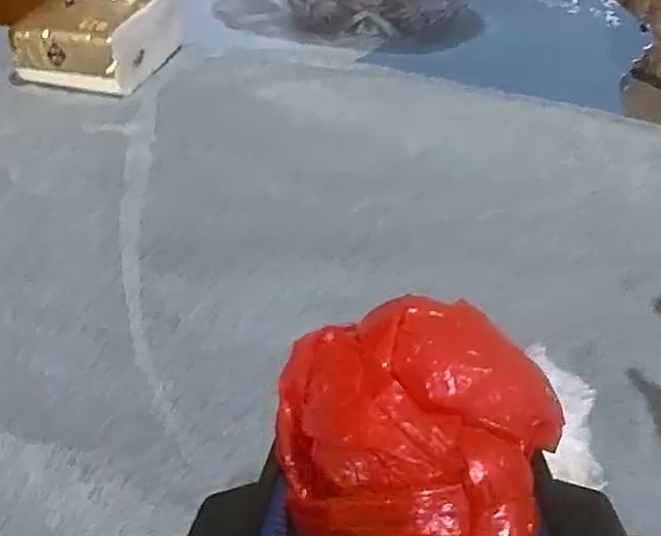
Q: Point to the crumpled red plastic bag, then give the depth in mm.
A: (x=420, y=521), 81 mm
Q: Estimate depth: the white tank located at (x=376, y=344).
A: I don't see any white tank in this image.
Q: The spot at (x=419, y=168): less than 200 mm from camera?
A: No.
